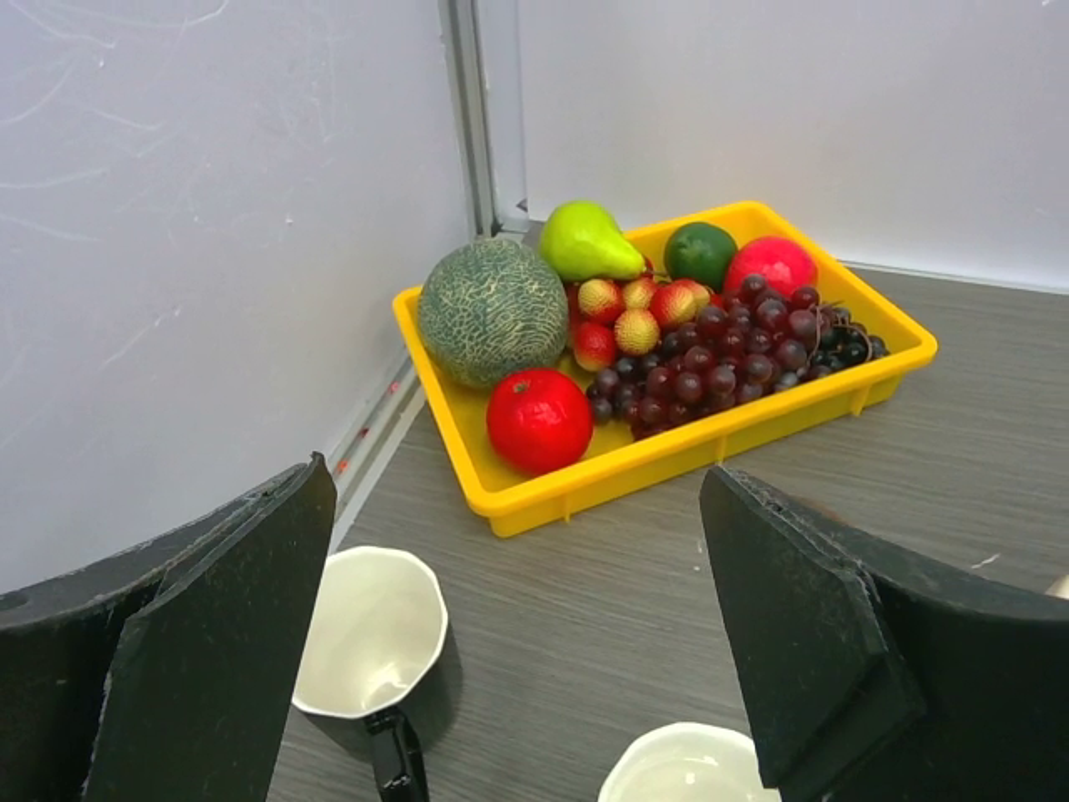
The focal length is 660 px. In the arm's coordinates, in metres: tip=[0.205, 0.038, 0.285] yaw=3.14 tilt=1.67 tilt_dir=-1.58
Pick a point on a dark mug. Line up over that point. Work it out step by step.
Dark mug: at (379, 619)
Going straight down, the gripper lands: below the image
Error right in the image: about -0.092 m
Error up in the image: about 0.082 m
Image right, in the arm's axes = (cos(yaw), sin(yaw)) = (cos(3.14), sin(3.14)) = (-1.000, 0.002)
Image up, in the arm's axes = (-sin(yaw), cos(yaw)) = (-0.002, -1.000)
Move = error right * image right + error up * image up = -0.092 * (-1.000, 0.002) + 0.082 * (-0.002, -1.000) = (0.092, -0.082) m
Goal = tip + move = (0.205, 0.038) + (0.092, -0.082) = (0.297, -0.044) m
Distance to move = sqrt(0.092^2 + (-0.082)^2) = 0.123 m
Lined up to begin with (within 0.02 m)? 0.123 >= 0.02, so no
